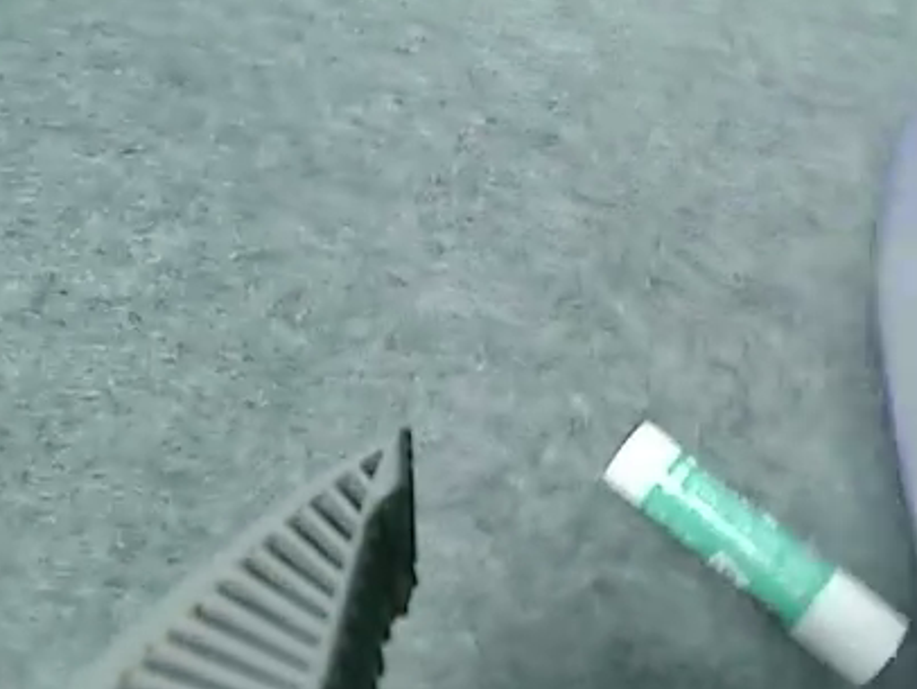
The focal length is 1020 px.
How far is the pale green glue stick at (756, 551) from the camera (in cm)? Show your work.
Actual size: about 1.9 cm
Edge pixels: (733, 581), (778, 525)
Size in the image = sqrt((778 - 733)^2 + (581 - 525)^2) = 72 px
Distance = focal length * actual size / size in the image = 1020 * 1.9 / 72 = 26.9 cm
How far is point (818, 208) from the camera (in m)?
0.368
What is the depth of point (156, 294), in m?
0.299
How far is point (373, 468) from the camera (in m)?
0.116
